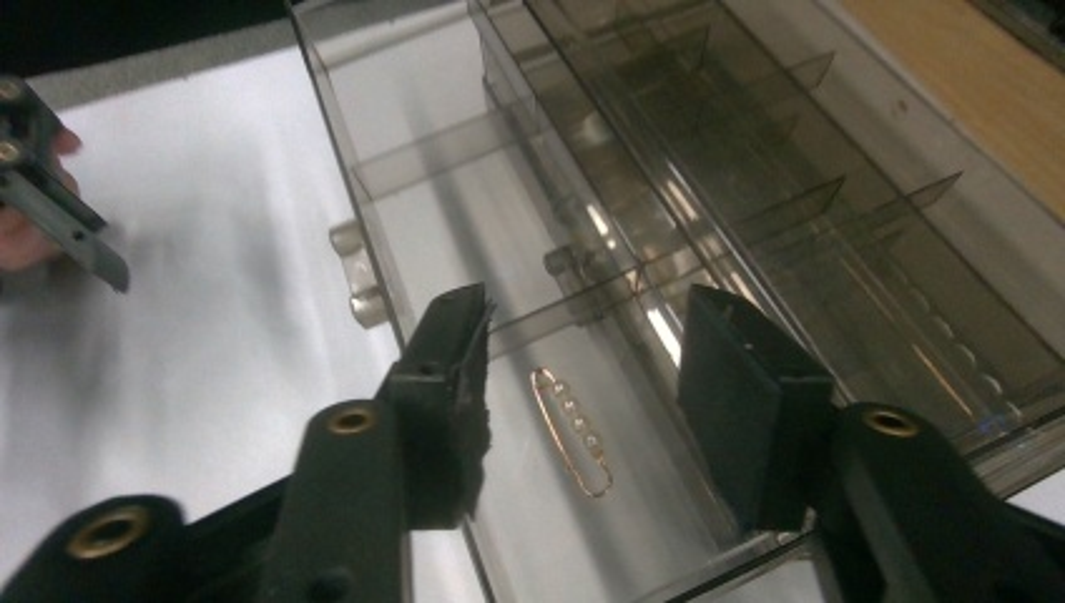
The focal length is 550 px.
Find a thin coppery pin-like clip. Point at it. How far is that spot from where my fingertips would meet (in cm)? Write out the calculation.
Where the fingertips would meet: at (574, 333), depth ≈ 11.2 cm
Thin coppery pin-like clip: at (548, 388), depth ≈ 22.1 cm
Ahead = object depth - fingertip depth = 22.1 - 11.2 = 10.9 cm
Right of the fingertips ≈ -0.2 cm
Down from the fingertips ≈ 2.9 cm
Straight-line distance = sqrt(ahead^2 + right^2 + down^2) = sqrt(10.9^2 + (-0.2)^2 + 2.9^2) = 11.3 cm
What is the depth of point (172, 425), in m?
0.224
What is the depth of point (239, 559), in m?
0.062
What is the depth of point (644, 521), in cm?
20.0
